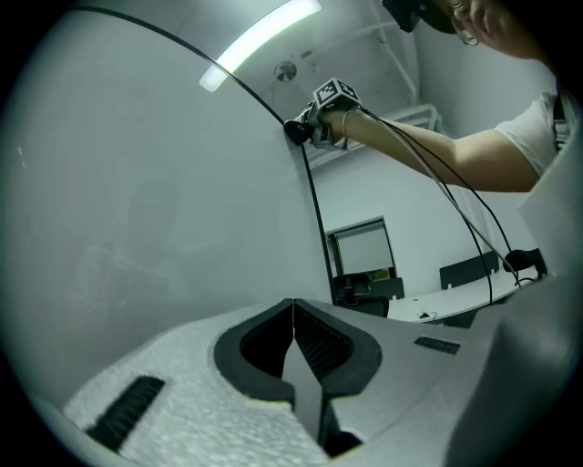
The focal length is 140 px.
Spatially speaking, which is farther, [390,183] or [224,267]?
[390,183]

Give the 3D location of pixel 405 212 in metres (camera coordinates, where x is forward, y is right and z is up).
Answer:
(1.412, 1.410, 0.279)

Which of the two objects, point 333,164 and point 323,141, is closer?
point 323,141

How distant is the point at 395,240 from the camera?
145.3 cm

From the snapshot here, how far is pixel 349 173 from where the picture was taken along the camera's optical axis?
74.14 inches

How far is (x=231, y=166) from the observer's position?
0.500ft

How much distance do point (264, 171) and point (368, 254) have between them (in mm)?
1920

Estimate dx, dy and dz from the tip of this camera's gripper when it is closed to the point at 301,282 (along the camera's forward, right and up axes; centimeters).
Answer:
(11.3, 0.8, -2.7)

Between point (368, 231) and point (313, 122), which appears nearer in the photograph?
point (313, 122)

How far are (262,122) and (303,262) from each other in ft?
0.982

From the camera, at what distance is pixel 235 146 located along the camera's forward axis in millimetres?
163

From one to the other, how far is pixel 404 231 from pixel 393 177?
2.418 feet

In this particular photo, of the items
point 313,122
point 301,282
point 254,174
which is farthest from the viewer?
point 313,122

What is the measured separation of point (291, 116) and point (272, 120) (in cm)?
226.7

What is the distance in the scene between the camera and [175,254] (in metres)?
0.086

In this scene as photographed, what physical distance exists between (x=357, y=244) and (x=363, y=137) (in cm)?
182.8

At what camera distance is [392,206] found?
1519 millimetres

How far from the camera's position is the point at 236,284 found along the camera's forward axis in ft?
0.421

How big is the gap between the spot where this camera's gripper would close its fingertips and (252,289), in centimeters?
6.3

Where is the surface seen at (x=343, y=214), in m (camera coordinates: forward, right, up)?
(1.897, 0.742, 0.284)

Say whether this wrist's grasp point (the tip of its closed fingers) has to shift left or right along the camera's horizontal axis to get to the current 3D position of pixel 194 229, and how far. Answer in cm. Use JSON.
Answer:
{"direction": "left", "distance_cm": 10.0}

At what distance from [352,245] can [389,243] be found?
50.3 cm

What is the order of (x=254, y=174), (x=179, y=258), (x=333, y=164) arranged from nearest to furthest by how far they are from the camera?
(x=179, y=258)
(x=254, y=174)
(x=333, y=164)

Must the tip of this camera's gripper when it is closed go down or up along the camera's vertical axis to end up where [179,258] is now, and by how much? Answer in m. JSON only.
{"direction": "up", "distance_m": 0.035}

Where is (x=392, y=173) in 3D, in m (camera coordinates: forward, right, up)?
(1.531, 1.351, 0.824)

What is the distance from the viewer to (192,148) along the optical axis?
10.9 centimetres

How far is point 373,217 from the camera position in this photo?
1.648m
